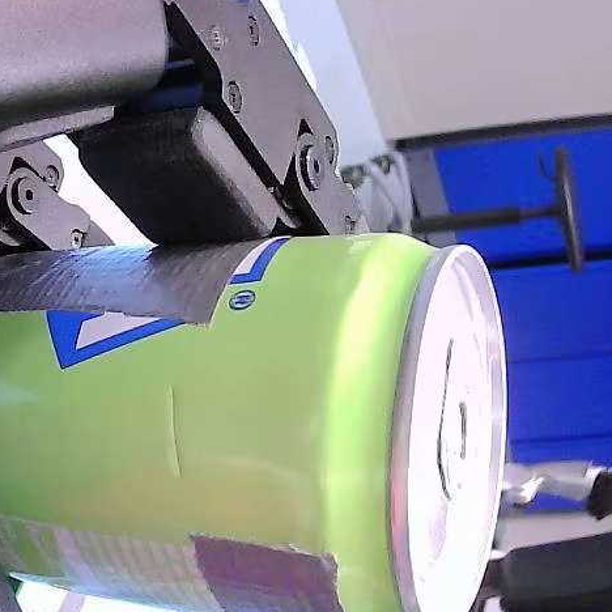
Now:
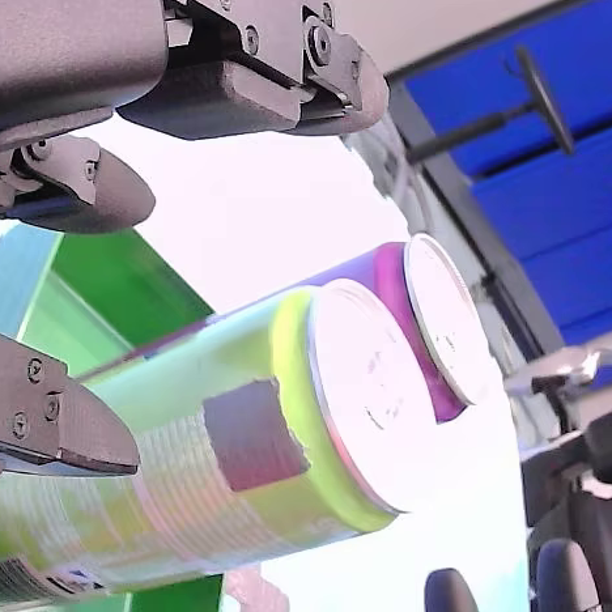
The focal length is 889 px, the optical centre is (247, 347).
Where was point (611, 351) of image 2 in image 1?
[555, 480]
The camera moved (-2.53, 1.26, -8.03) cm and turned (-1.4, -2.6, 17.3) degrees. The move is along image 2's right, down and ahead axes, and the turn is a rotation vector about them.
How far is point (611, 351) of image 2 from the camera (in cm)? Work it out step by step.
Match in image 1: (555, 480)
Lens distortion: too large to triangulate
Depth ≈ 232.5 cm
